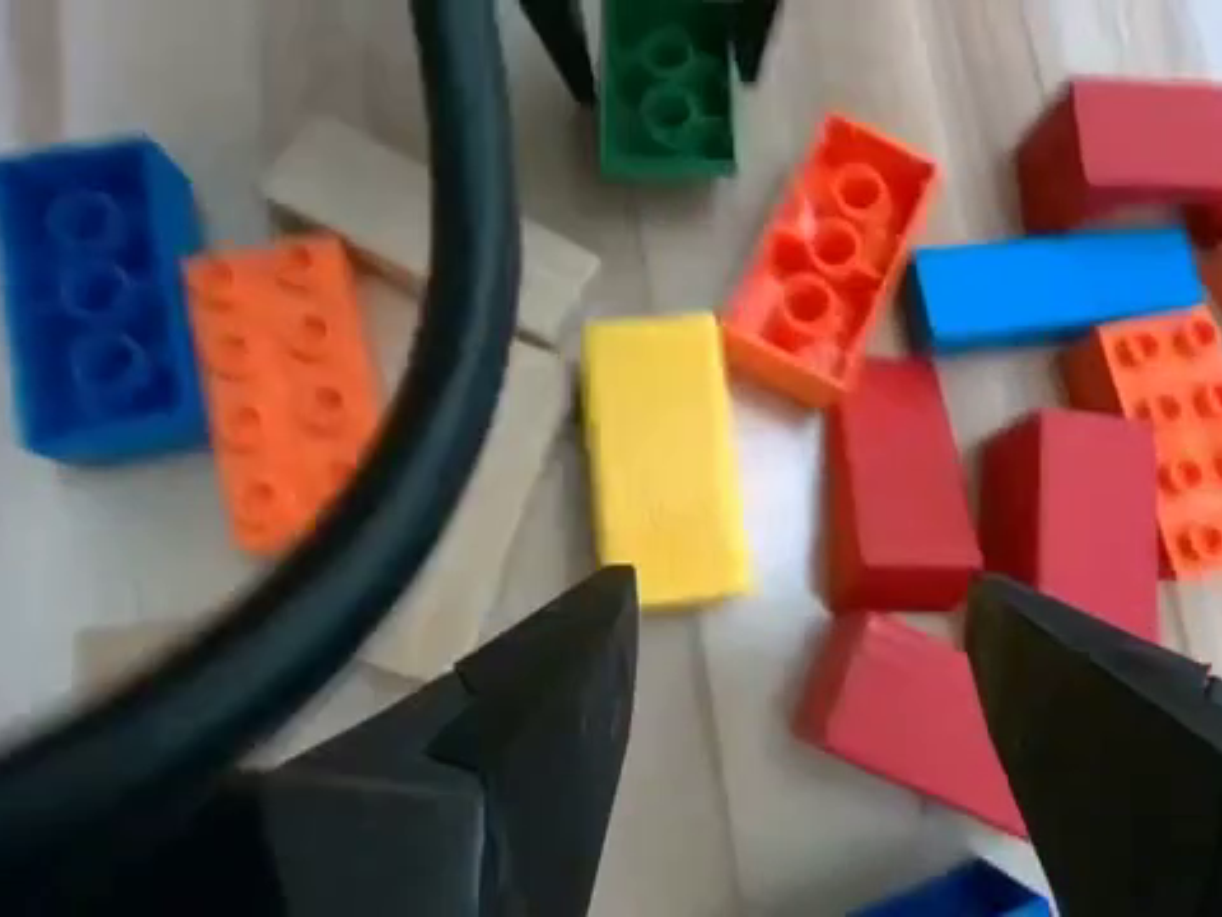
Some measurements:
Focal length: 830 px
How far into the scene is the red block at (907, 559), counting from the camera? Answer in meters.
~0.178 m.
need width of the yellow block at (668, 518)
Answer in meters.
~0.030 m.
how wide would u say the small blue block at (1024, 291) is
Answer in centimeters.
~2.6 cm.
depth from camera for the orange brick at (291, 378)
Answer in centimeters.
~17.1 cm.
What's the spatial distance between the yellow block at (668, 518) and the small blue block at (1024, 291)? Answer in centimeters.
~10.7 cm.
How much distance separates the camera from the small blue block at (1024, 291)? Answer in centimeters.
~20.4 cm.
